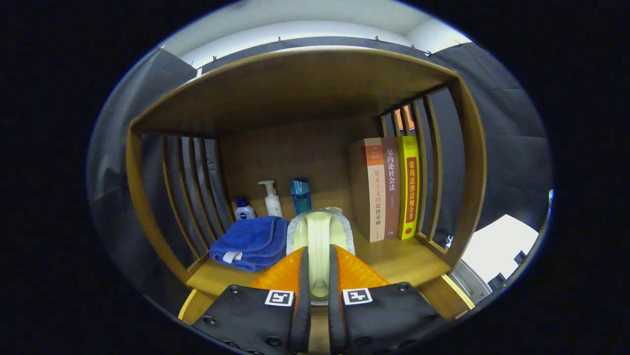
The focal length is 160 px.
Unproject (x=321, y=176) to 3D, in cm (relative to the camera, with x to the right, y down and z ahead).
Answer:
(0.6, -2.8, 51.1)

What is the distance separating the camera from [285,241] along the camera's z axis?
33.5 cm

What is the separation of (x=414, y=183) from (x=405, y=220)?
103 millimetres

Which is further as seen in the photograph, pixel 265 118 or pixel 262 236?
pixel 265 118

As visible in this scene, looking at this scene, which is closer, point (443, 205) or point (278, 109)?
point (278, 109)

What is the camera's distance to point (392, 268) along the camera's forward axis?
0.254 metres

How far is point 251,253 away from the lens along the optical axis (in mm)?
293

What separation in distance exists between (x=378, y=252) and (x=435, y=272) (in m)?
0.151

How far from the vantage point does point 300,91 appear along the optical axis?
24.4 cm

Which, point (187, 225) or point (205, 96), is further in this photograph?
point (187, 225)

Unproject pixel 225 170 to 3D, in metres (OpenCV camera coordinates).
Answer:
(-0.326, -0.052, 0.490)

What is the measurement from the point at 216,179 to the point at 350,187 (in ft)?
1.460

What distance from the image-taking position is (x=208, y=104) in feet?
0.661

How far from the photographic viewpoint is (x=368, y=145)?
0.329m

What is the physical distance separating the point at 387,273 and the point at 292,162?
432 millimetres

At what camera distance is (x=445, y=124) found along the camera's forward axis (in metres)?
0.770

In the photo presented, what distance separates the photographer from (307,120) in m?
0.459
